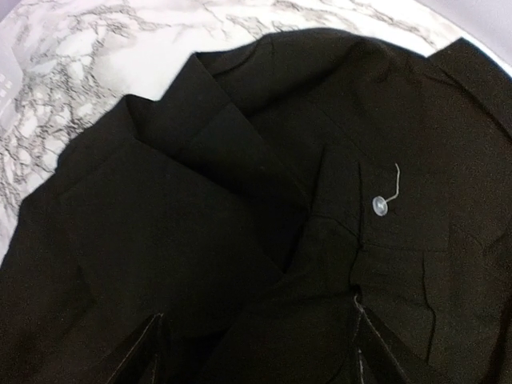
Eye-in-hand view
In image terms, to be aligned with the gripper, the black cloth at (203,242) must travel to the right.
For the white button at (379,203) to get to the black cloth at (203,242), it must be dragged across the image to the left.
